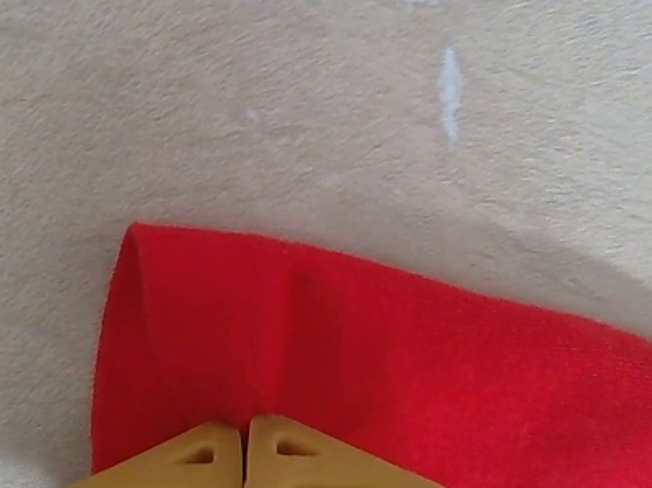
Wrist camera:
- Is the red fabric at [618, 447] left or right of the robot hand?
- Right
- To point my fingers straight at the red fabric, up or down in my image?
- Down
